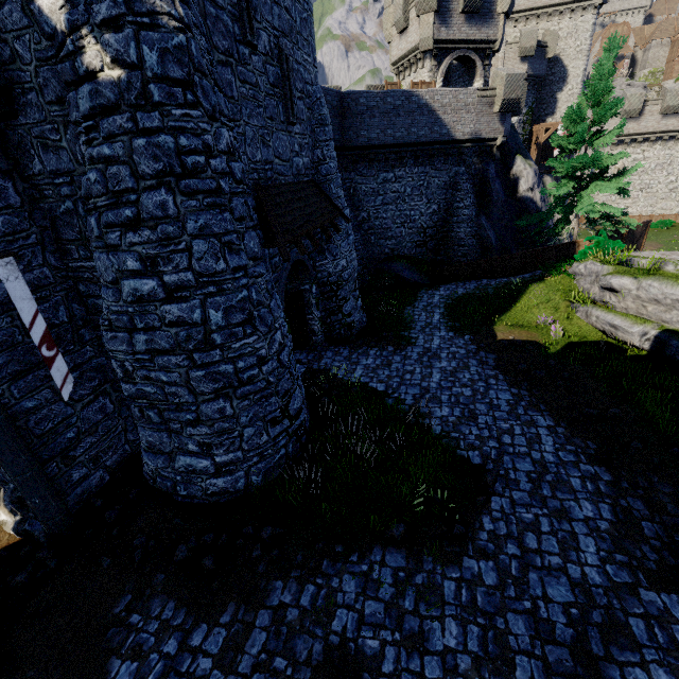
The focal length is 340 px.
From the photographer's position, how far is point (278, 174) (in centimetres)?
1005

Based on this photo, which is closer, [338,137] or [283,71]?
[283,71]

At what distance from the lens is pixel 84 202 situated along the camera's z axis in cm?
664

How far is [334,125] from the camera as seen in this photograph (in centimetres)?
1794

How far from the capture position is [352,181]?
20.4 m

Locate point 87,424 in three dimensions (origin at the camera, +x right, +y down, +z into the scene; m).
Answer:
(-6.07, 2.06, 8.17)

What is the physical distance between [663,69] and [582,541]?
92765 mm

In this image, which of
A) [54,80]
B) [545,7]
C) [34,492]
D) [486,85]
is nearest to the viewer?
[54,80]

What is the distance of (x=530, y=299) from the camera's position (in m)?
16.1

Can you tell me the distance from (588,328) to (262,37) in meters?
14.8

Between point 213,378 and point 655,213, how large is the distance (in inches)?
1799

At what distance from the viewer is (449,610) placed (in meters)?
5.70

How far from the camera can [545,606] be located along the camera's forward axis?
5648mm

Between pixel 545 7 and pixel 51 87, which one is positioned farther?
pixel 545 7

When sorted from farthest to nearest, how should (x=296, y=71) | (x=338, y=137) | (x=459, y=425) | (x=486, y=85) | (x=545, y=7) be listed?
(x=545, y=7) > (x=486, y=85) > (x=338, y=137) > (x=296, y=71) > (x=459, y=425)

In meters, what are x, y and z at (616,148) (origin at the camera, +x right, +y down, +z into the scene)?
(26.64, -18.38, 32.59)

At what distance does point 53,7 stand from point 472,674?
11.8 metres

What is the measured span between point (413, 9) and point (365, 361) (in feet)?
80.1

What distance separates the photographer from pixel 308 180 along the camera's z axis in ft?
39.0

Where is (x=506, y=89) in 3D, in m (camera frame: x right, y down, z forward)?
(9.62, -14.39, 19.55)

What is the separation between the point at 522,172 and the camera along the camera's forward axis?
74.3ft

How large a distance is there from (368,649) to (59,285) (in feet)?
30.0

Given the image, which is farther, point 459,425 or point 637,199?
point 637,199
